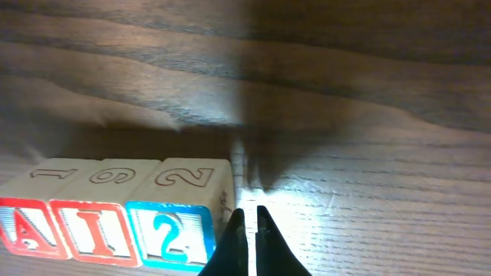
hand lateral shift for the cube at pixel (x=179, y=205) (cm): left: 1.9
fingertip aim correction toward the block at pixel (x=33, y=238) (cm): left: 8.0 and down: 0.3
